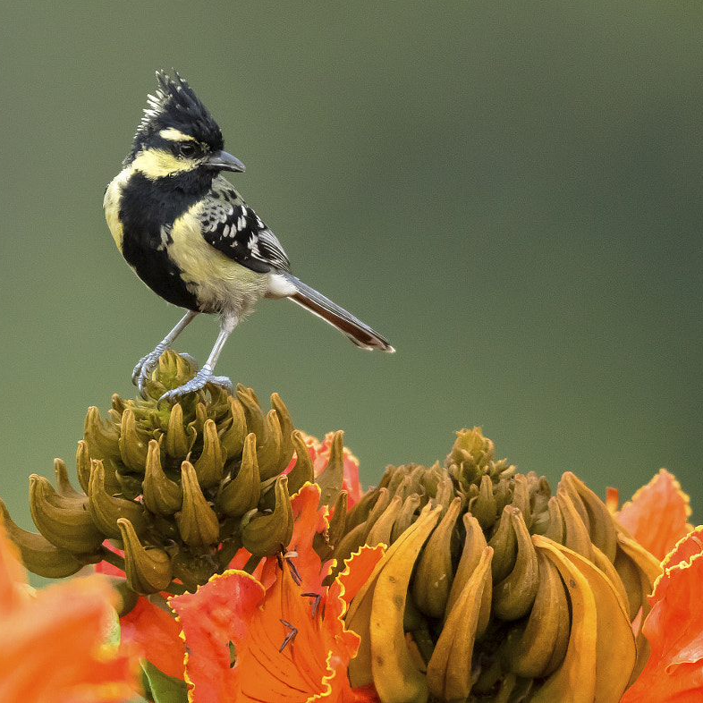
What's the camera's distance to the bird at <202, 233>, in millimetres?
Roughly 689 millimetres.
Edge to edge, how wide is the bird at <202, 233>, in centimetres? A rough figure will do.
Roughly 5 centimetres.
